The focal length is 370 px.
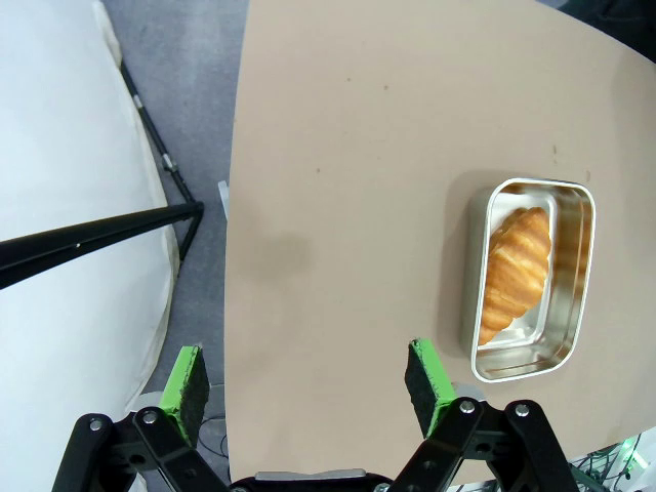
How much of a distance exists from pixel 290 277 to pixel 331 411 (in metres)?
0.152

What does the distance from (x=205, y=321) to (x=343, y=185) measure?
1089 millimetres

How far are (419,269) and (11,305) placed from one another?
607 mm

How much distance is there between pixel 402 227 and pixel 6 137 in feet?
2.199

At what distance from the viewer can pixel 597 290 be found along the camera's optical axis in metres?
0.359

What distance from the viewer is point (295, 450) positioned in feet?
1.230

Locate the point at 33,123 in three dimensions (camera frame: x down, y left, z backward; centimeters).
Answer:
(-26.2, 57.5, -55.5)

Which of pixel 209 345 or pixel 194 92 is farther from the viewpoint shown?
pixel 209 345

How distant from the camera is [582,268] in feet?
0.984

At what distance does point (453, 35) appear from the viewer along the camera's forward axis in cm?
29.8

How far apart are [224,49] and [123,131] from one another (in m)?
0.432

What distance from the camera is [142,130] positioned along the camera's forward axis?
3.689 ft

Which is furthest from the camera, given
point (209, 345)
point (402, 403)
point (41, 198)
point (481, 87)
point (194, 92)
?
point (209, 345)

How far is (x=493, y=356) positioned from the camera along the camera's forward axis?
35.1 centimetres

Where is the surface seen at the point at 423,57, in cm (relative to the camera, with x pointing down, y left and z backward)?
(-18.0, -9.5, -30.1)

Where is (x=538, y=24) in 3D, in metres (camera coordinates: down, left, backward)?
(-0.247, -0.235, -0.296)

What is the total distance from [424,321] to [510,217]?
5.22 inches

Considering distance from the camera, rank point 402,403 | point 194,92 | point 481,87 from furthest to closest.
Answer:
point 194,92, point 402,403, point 481,87

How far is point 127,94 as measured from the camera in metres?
1.081

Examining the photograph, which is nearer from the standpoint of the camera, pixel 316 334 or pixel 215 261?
pixel 316 334

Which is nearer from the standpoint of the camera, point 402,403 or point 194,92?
point 402,403

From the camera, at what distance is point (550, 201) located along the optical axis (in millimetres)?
331

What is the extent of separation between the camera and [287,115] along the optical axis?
306 mm
